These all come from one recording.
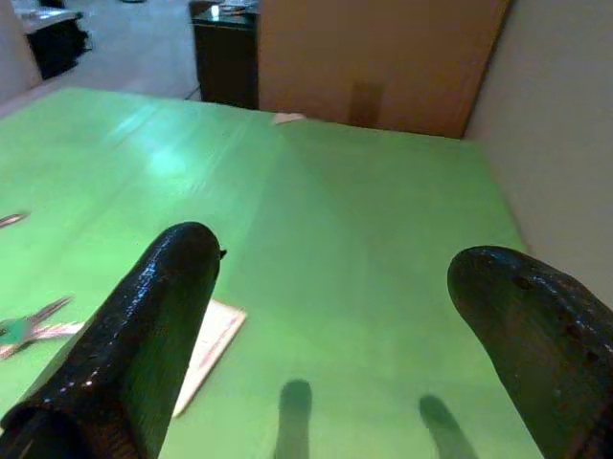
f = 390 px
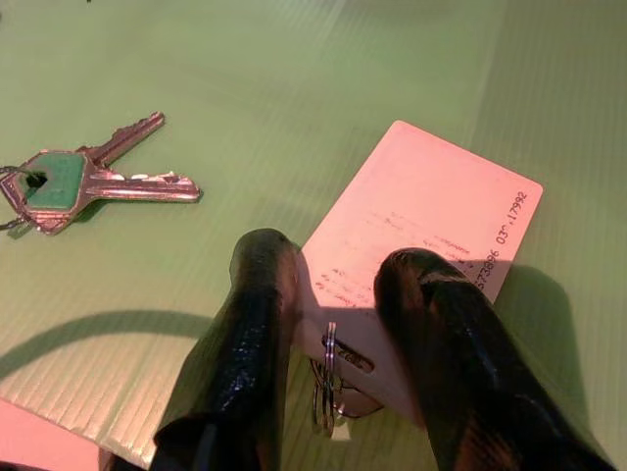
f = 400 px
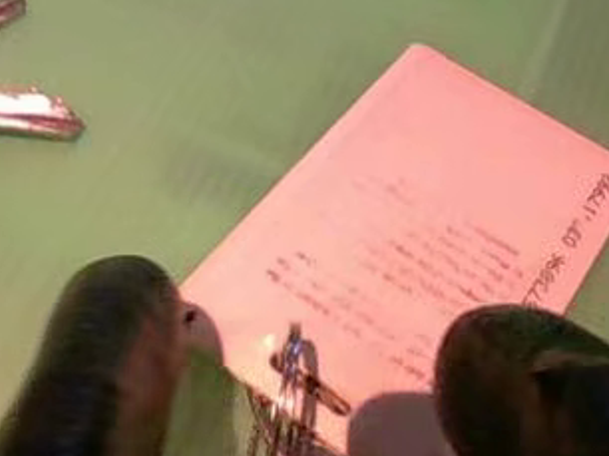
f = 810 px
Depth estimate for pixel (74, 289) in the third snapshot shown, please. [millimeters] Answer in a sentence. Pixel (74, 289) in the third snapshot shown sits 102 mm from the camera.
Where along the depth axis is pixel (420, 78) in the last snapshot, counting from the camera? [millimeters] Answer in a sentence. The camera is separated from pixel (420, 78) in the last snapshot by 164 mm.
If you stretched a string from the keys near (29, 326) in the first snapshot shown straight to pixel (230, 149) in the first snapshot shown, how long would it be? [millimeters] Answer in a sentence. Pixel (230, 149) in the first snapshot shown lies at a distance from the keys near (29, 326) in the first snapshot shown of about 281 mm.
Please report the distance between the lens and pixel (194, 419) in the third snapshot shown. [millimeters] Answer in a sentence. Along the camera's viewing axis, pixel (194, 419) in the third snapshot shown is 125 mm out.
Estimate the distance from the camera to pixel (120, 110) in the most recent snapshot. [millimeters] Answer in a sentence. From where the picture was taken, pixel (120, 110) in the most recent snapshot is about 155 mm away.
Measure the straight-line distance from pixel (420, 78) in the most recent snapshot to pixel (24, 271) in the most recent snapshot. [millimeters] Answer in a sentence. The distance from pixel (420, 78) in the most recent snapshot to pixel (24, 271) in the most recent snapshot is 84 mm.
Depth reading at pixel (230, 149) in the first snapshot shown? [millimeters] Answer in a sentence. The range from the camera to pixel (230, 149) in the first snapshot shown is 472 mm.
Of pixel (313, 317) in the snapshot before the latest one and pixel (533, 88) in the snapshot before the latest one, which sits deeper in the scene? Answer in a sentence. Of pixel (313, 317) in the snapshot before the latest one and pixel (533, 88) in the snapshot before the latest one, the camera is farther from pixel (533, 88) in the snapshot before the latest one.
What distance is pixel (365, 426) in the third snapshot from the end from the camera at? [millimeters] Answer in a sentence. The photo places pixel (365, 426) in the third snapshot from the end at a depth of 239 mm.
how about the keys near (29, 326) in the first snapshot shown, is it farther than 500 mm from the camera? No.
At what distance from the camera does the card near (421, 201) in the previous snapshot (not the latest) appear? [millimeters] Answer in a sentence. From the lens, the card near (421, 201) in the previous snapshot (not the latest) is about 120 mm away.
